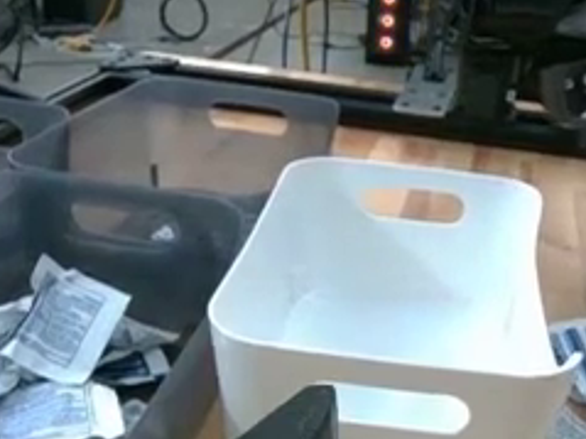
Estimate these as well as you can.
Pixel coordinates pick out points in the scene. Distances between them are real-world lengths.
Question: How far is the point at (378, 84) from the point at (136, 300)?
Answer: The point at (136, 300) lies at a distance from the point at (378, 84) of about 0.471 m.

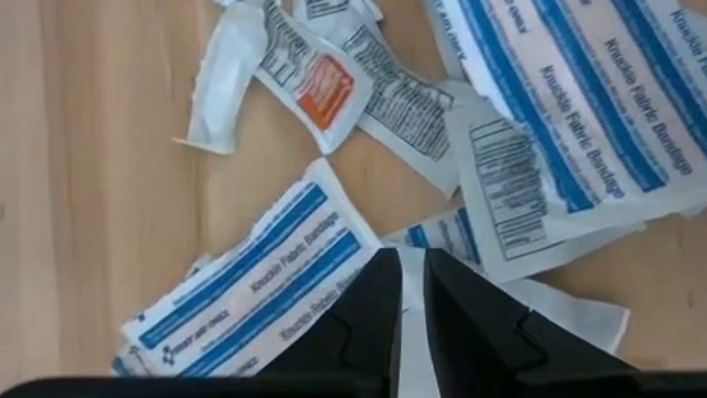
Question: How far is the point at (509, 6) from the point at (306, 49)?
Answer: The point at (306, 49) lies at a distance from the point at (509, 6) of about 0.064 m.

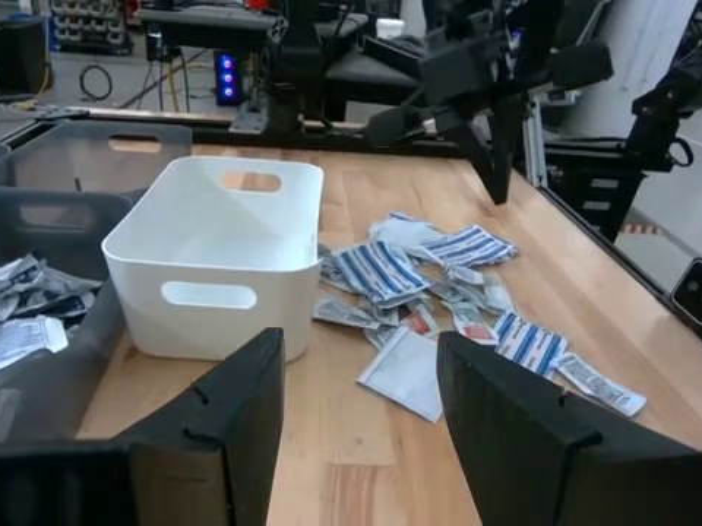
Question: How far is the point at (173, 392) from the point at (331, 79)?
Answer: The point at (331, 79) lies at a distance from the point at (173, 392) of about 0.916 m.

